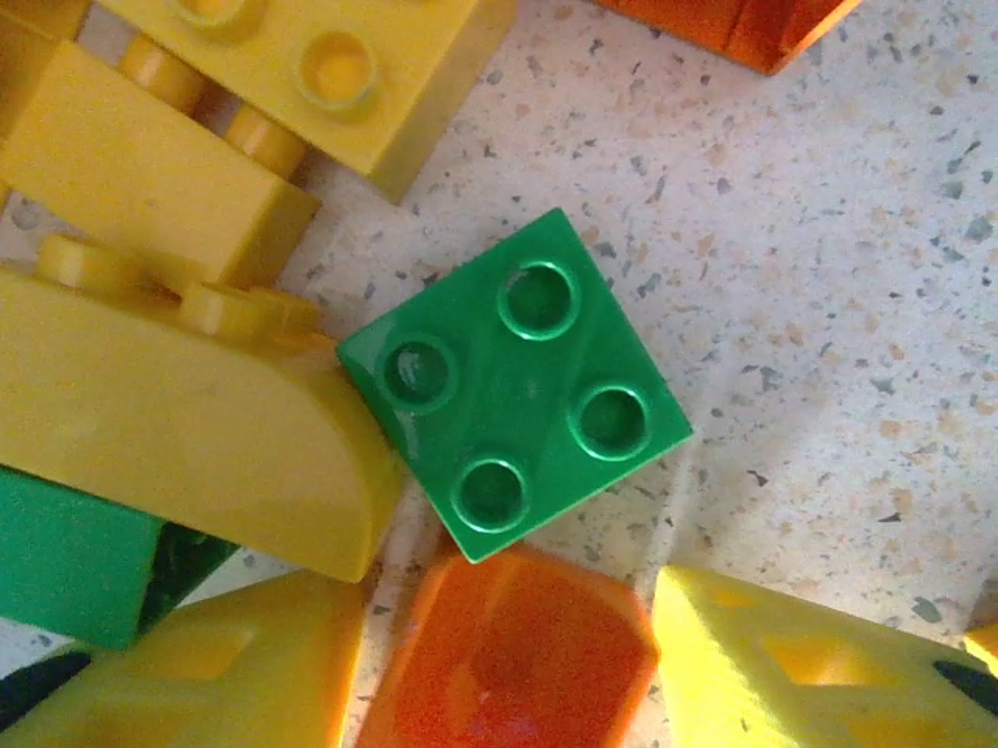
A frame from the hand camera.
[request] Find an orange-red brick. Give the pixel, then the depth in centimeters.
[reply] (x=523, y=655), 8 centimeters
